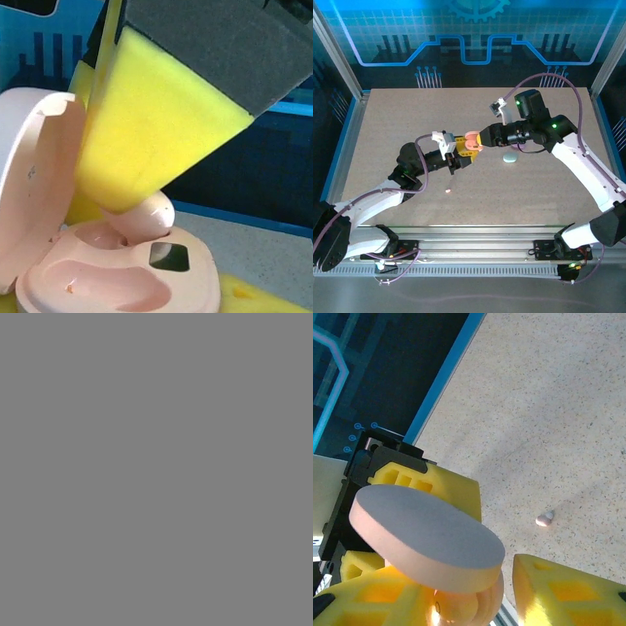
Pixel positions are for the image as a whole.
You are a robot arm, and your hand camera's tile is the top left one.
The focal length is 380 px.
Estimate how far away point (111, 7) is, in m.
0.108
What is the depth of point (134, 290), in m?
0.070
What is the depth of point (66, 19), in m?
0.723
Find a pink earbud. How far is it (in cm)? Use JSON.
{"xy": [146, 217], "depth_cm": 8.9}
